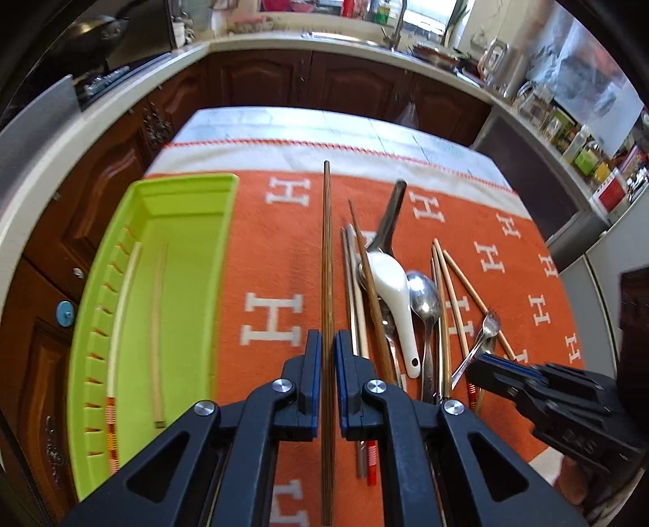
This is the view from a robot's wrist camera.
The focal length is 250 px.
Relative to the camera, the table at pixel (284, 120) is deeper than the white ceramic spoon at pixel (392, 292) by 0.161 m.
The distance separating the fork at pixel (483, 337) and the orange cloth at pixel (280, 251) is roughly 0.212 m.
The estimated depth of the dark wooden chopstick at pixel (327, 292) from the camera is 0.143 m.
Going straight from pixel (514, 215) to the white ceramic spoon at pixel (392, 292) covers 0.350 m.
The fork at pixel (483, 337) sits 0.201 m from the camera.
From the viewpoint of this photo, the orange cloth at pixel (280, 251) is 0.226 m away.
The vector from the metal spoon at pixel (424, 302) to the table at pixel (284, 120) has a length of 0.364 m.
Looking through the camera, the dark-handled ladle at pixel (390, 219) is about 0.238 m away.
